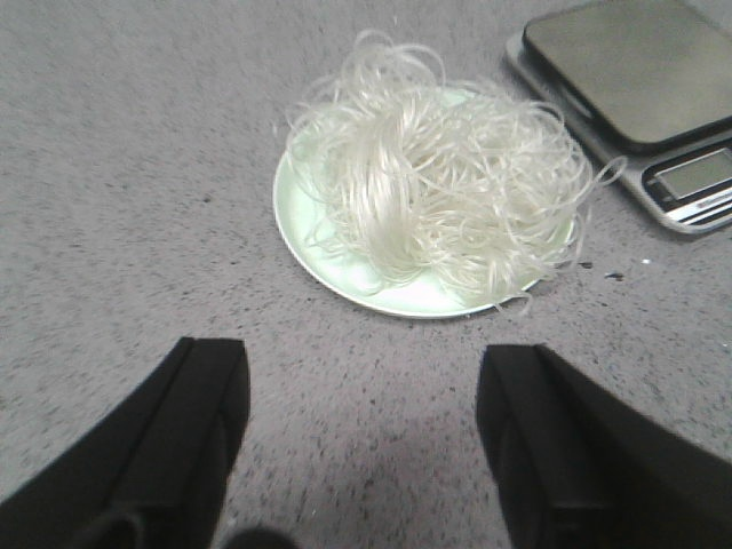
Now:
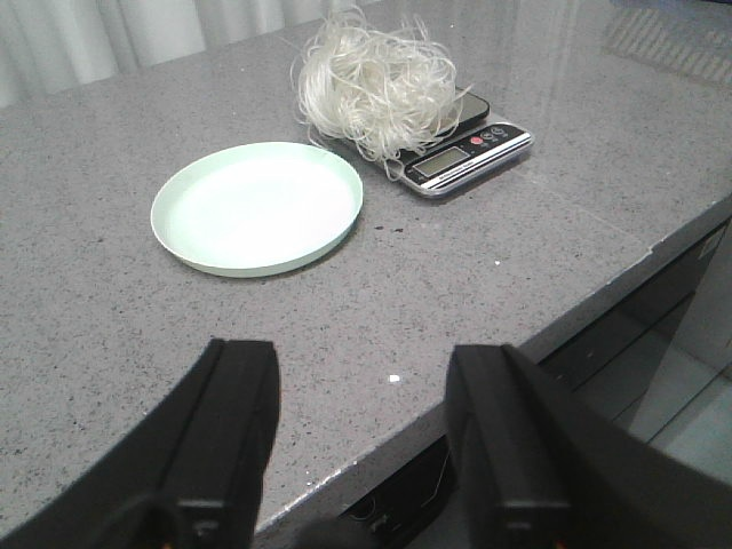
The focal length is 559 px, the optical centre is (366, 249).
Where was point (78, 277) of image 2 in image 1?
[170, 253]
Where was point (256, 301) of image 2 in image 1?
[398, 357]
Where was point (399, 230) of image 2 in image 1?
[617, 276]
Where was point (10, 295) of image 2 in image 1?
[85, 263]
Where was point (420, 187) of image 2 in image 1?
[664, 214]
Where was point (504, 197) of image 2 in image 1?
out of view
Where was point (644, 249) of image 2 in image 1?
out of view
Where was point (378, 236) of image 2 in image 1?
[583, 280]
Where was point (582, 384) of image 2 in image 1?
out of view
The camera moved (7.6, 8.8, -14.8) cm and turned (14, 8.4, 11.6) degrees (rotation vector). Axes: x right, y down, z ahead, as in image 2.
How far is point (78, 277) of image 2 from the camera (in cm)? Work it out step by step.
Same point in image 1: (170, 253)
Lens distortion: small
With the camera's turn undone = (170, 253) rotated by (-14, -8.4, -11.6) degrees = (82, 451)
Shift in y = 451 - 277 = 174 px
Pixels from centre = 451 - 249 = 202 px
Depth = (focal length * move down - pixels from centre * move ahead) / shift = (559 * 8.8 - 202 * (-14.8)) / 174 = (4919.2 - (-2989.6)) / 174 = 7908.8 / 174 = 45.5 cm
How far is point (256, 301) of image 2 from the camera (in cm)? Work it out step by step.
Same point in image 1: (398, 357)
Lens distortion: small
With the camera's turn undone = (398, 357) rotated by (-14, -8.4, -11.6) degrees = (353, 507)
Shift in y = 507 - 301 = 206 px
Pixels from centre = 507 - 249 = 258 px
Depth = (focal length * move down - pixels from centre * move ahead) / shift = (559 * 8.8 - 258 * (-14.8)) / 206 = (4919.2 - (-3818.4)) / 206 = 8737.6 / 206 = 42.4 cm
